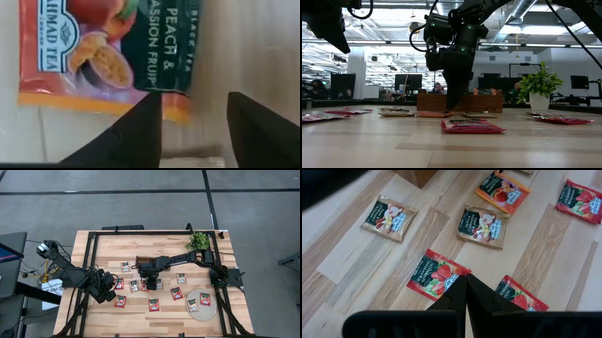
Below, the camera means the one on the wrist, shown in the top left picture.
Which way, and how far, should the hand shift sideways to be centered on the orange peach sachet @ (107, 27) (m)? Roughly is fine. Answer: From here, 0.03 metres left.
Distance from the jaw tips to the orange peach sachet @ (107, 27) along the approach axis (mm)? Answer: About 16 millimetres.
